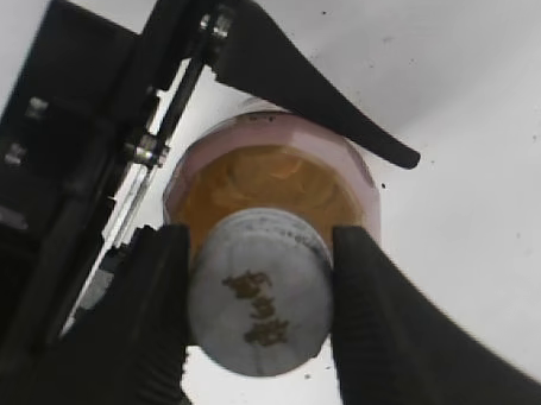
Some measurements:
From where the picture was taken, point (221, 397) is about 35.6cm away.
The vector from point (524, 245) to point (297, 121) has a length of 21.8cm.
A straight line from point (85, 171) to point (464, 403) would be 10.0cm long.
